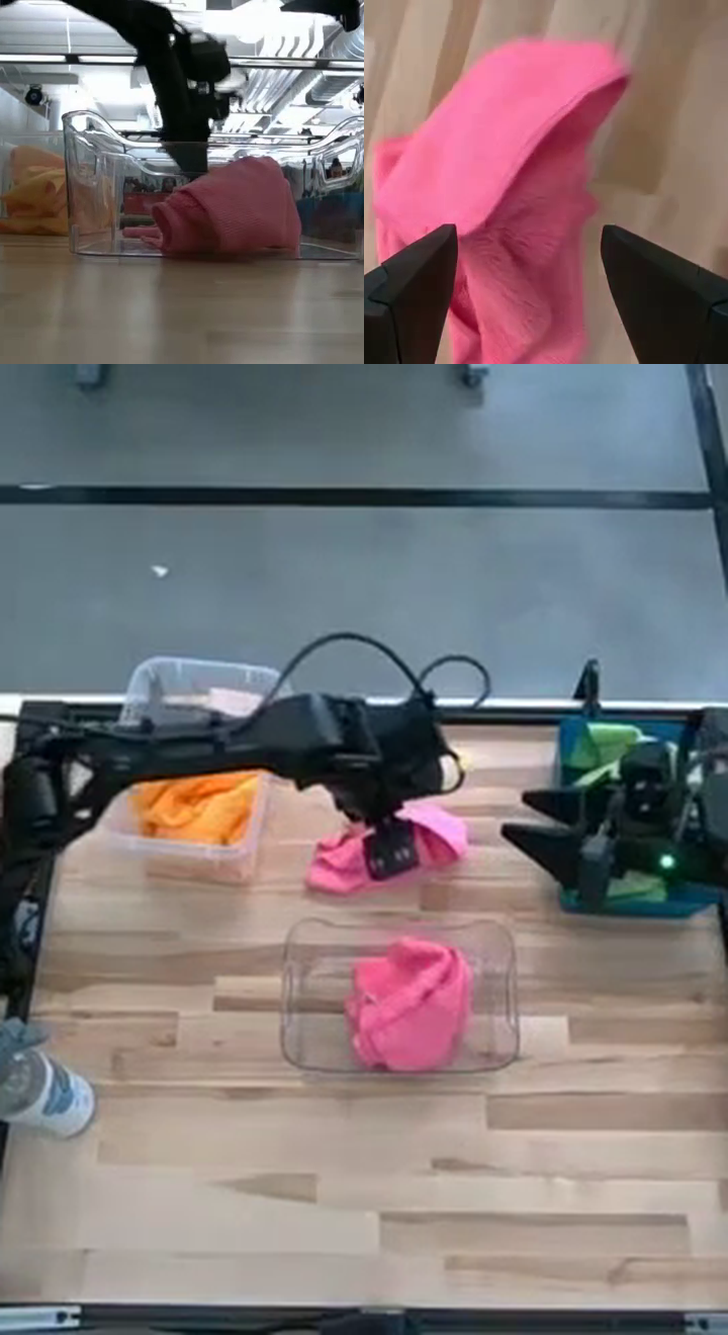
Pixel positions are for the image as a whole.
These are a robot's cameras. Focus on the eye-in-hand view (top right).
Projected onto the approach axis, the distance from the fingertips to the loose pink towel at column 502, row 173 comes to 1 inch.
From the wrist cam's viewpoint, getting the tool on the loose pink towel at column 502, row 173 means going up.
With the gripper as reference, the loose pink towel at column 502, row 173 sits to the left.
